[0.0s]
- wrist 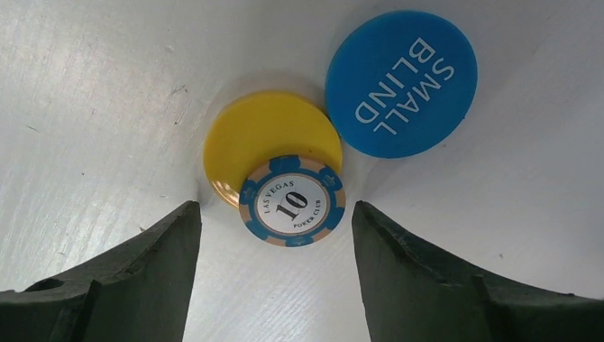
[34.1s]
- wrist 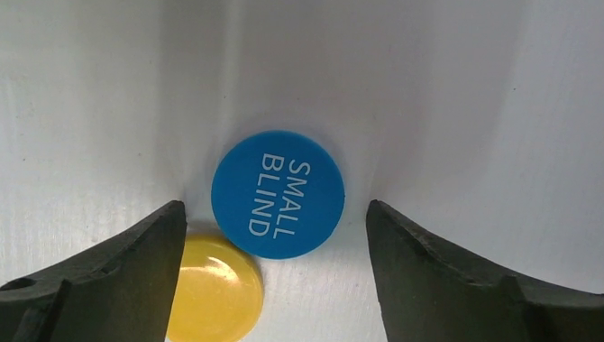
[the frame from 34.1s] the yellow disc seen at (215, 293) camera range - 15.6 centimetres
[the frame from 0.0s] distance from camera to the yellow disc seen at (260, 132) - 13.4 centimetres
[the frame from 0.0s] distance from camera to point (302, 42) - 12.5 centimetres
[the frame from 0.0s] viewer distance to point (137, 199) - 15.0 centimetres
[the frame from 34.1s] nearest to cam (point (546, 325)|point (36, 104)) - Point (546, 325)
